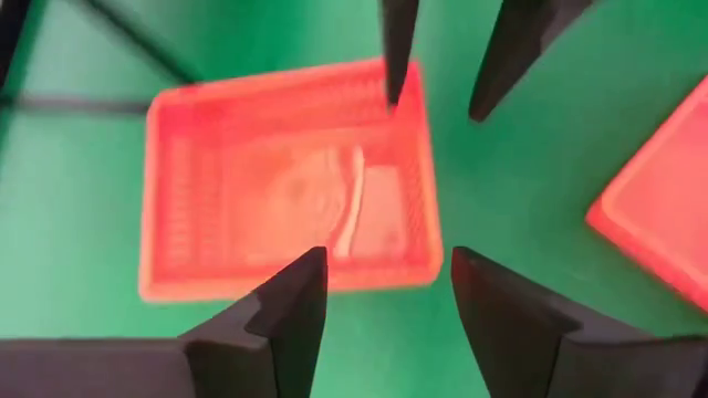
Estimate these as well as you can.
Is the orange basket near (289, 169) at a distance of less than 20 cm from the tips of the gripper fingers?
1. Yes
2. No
1.

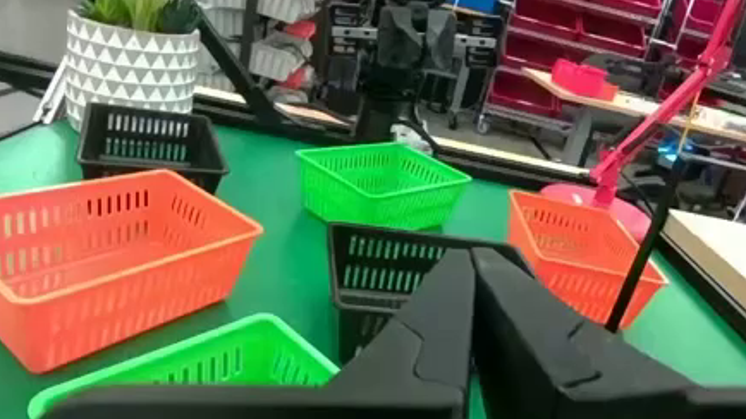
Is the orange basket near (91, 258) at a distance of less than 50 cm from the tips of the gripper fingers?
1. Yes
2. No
1.

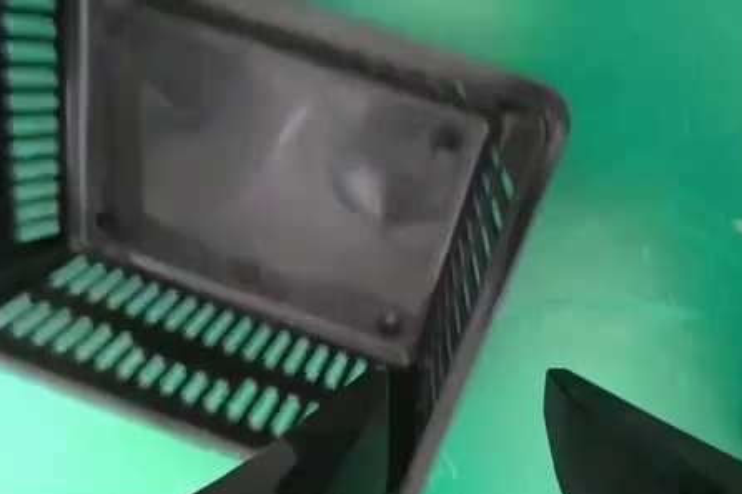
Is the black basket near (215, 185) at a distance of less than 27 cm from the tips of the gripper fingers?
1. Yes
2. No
1.

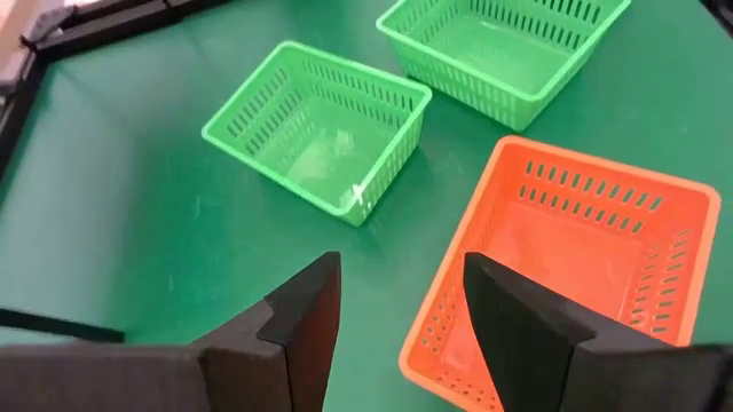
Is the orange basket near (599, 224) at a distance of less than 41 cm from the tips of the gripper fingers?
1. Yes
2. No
1.

